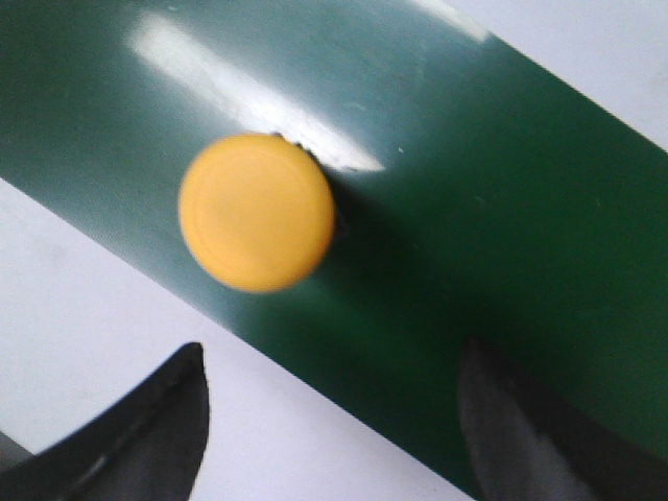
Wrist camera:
Question: Report the depth value at the yellow button. In inches, please. Answer in JSON.
Answer: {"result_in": 4.8}

Question: Could you tell me whether the yellow button would fit into a gap 1.9 in wide? Answer in JSON.
Answer: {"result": true}

